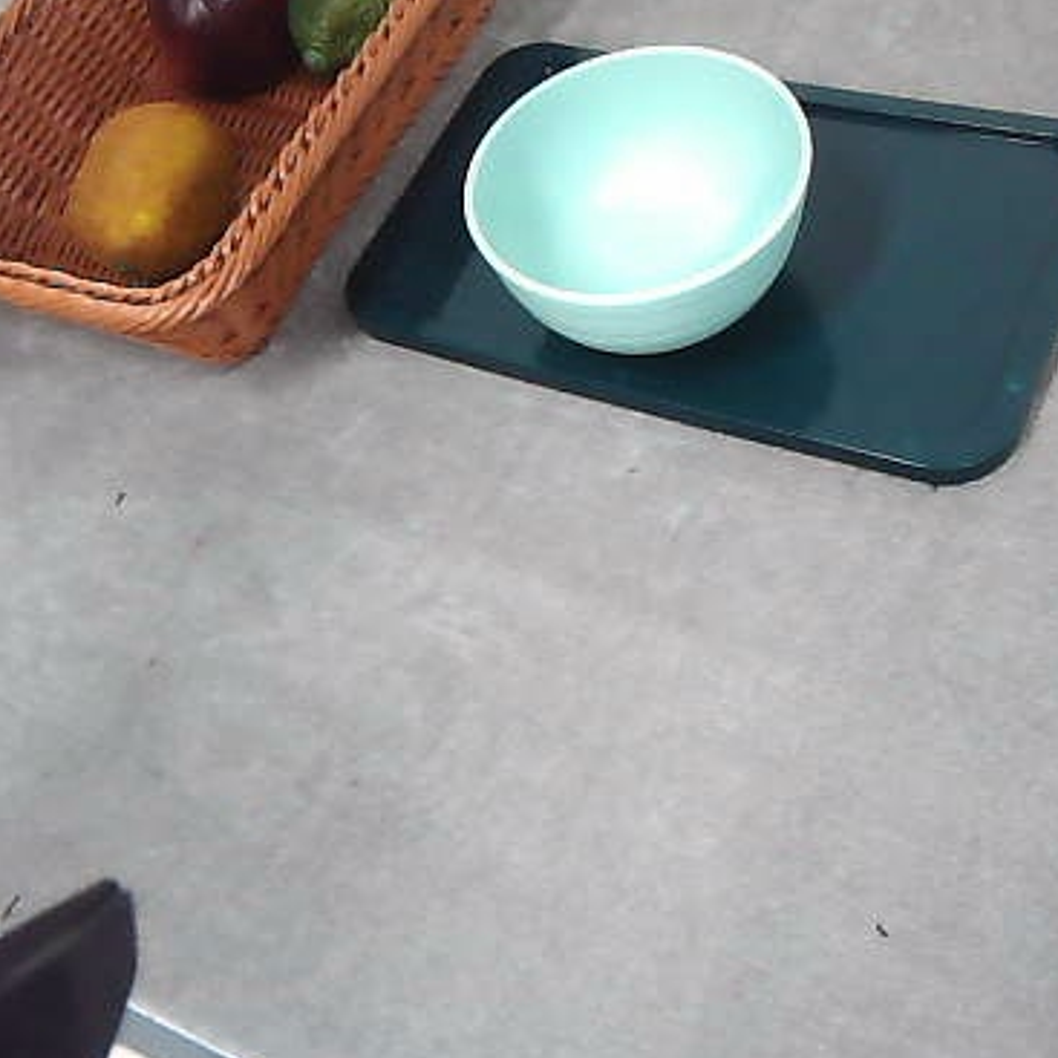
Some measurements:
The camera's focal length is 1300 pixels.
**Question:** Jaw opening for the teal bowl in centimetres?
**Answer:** 11.8 centimeters

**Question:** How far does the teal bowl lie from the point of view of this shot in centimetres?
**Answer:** 49.1 centimeters

